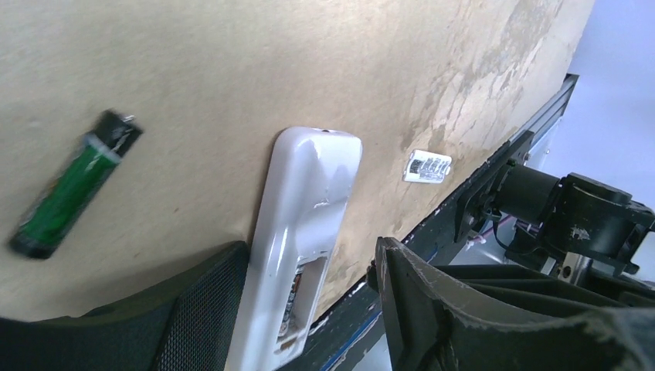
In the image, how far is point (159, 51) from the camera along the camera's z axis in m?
0.093

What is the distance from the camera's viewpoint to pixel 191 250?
0.130 metres

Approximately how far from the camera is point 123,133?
87 mm

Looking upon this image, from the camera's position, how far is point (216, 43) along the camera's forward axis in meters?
0.104

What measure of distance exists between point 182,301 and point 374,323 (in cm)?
25.9

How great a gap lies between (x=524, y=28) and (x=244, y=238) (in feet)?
1.009

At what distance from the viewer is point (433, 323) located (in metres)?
0.076

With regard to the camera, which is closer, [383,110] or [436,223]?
[383,110]

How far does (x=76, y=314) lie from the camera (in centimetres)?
10.7

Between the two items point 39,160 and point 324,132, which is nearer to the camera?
point 39,160

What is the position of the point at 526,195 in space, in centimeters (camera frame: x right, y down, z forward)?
(22.3, 0.9, 37.8)

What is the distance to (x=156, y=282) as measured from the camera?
0.124 meters

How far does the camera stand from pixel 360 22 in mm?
145

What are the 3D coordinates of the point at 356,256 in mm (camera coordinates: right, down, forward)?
(17, 49, 239)

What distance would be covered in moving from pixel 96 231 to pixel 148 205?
1.6 centimetres

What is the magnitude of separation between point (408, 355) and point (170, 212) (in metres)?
0.091

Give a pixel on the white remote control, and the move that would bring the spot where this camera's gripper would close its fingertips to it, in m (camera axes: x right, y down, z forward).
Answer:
(309, 194), offset (-0.002, -0.022, -0.008)

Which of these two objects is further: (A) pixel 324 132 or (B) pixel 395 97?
(B) pixel 395 97
